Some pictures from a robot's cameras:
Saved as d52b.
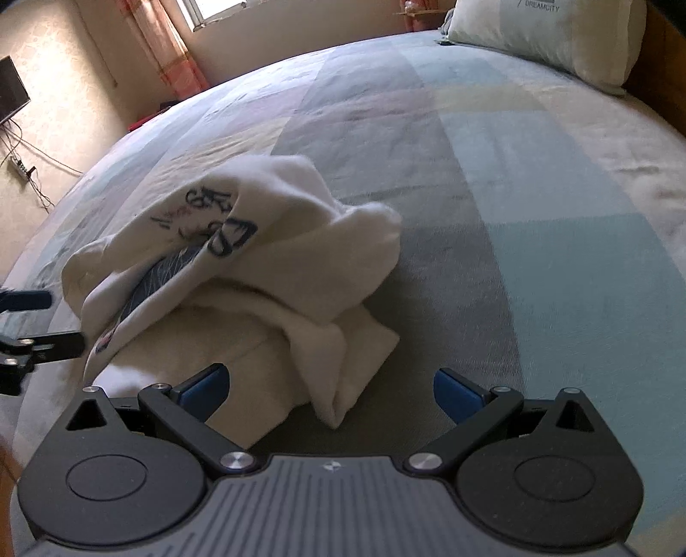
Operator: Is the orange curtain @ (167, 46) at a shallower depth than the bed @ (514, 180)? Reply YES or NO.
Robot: NO.
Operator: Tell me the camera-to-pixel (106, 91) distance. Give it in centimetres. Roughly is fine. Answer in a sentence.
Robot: The depth of pixel (106, 91) is 160 centimeters.
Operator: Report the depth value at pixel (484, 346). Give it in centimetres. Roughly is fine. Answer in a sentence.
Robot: Relative to the camera, pixel (484, 346) sits at a depth of 18 centimeters.
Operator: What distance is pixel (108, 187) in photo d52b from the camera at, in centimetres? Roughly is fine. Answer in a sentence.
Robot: Measured from the camera, pixel (108, 187) in photo d52b is 67 centimeters away.
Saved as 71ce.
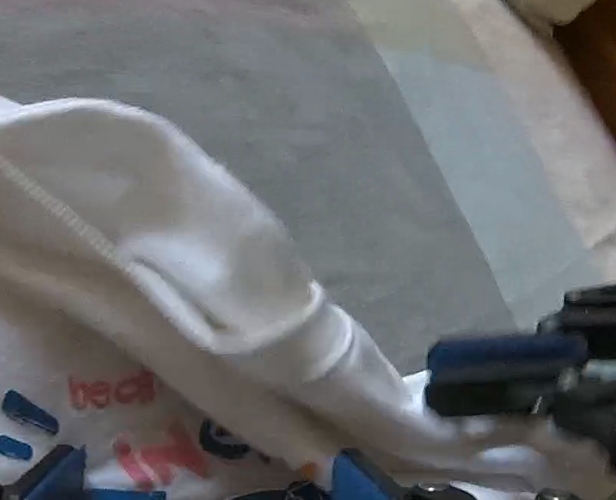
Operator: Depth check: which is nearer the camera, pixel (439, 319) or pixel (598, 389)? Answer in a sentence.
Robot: In the comparison between pixel (439, 319) and pixel (598, 389), the closer to the camera is pixel (598, 389).
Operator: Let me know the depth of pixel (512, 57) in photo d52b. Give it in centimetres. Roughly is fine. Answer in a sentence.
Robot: Relative to the camera, pixel (512, 57) in photo d52b sits at a depth of 52 centimeters.
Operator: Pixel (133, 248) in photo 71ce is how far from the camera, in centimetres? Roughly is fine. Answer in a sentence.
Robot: Relative to the camera, pixel (133, 248) in photo 71ce sits at a depth of 15 centimeters.
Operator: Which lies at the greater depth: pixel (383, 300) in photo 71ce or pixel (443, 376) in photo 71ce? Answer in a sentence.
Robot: Between pixel (383, 300) in photo 71ce and pixel (443, 376) in photo 71ce, the object deeper in the scene is pixel (383, 300) in photo 71ce.
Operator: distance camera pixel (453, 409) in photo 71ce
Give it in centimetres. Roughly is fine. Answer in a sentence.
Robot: The estimated depth of pixel (453, 409) in photo 71ce from the camera is 18 centimeters.
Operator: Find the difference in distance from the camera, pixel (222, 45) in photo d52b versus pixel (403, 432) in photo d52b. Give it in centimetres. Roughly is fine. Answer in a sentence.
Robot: How much farther pixel (222, 45) in photo d52b is than pixel (403, 432) in photo d52b from the camera: 162 centimeters.
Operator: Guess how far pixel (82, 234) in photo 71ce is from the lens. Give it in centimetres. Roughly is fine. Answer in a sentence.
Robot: The distance between the lens and pixel (82, 234) in photo 71ce is 14 centimeters.
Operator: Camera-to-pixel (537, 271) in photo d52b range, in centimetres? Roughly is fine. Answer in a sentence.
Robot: Pixel (537, 271) in photo d52b appears at a camera distance of 19 centimeters.
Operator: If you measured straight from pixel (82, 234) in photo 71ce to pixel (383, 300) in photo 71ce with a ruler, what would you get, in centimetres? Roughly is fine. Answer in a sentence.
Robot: The Euclidean distance from pixel (82, 234) in photo 71ce to pixel (383, 300) in photo 71ce measures 15 centimeters.
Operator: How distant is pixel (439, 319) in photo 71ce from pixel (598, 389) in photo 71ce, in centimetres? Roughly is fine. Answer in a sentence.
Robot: Pixel (439, 319) in photo 71ce lies at a distance from pixel (598, 389) in photo 71ce of about 12 centimeters.
